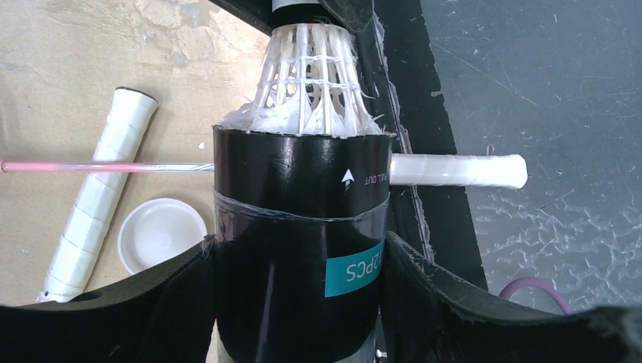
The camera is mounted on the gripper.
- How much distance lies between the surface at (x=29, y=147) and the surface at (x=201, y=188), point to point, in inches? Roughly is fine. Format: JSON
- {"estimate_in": 5}
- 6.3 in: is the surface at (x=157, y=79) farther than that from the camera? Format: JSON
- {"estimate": true}
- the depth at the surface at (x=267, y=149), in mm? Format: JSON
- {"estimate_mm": 91}
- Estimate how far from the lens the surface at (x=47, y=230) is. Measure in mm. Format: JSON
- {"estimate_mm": 250}
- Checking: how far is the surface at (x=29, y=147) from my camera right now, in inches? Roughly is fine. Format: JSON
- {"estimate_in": 10}
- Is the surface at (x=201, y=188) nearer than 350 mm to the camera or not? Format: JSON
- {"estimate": true}
